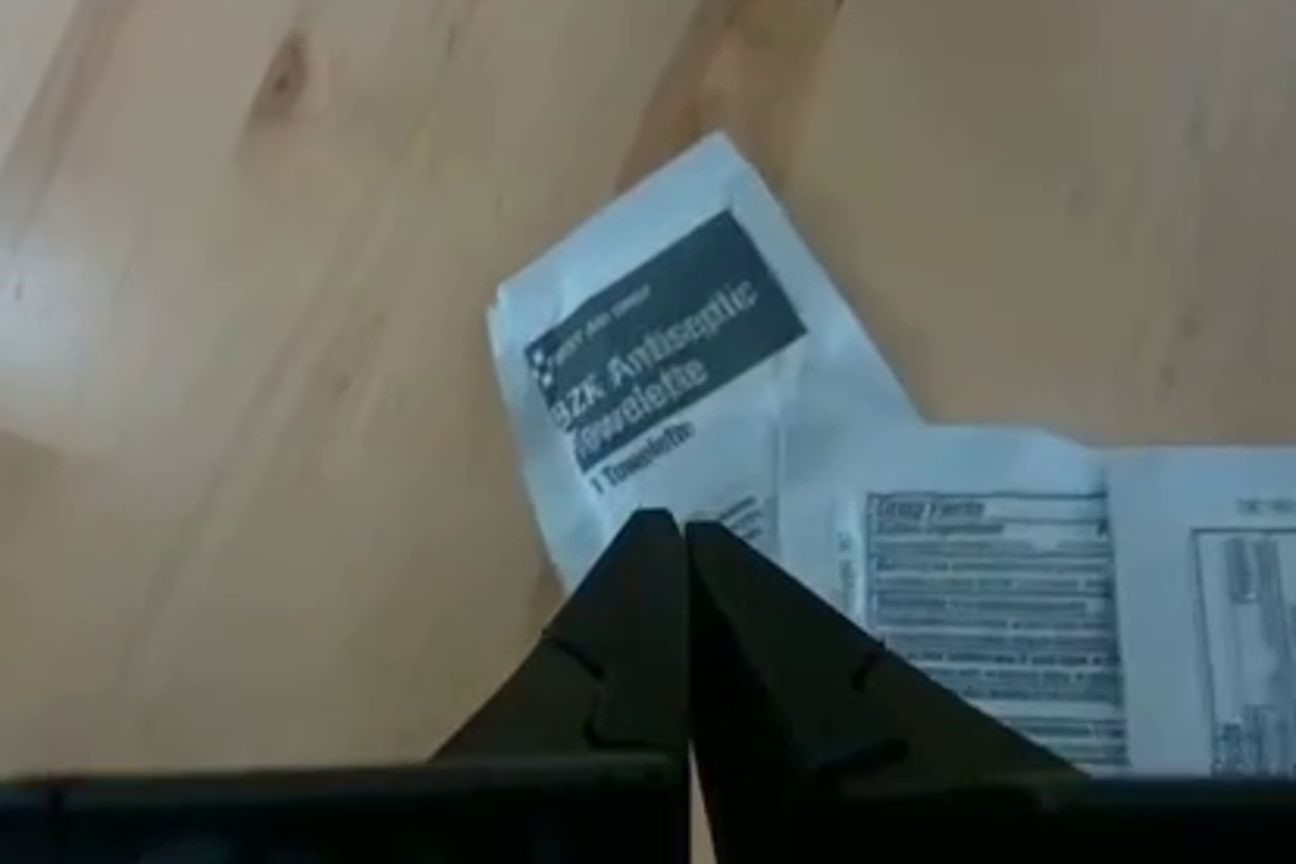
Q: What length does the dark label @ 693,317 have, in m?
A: 0.034 metres
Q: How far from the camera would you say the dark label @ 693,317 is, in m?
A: 0.135 metres
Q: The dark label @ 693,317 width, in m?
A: 0.020 metres
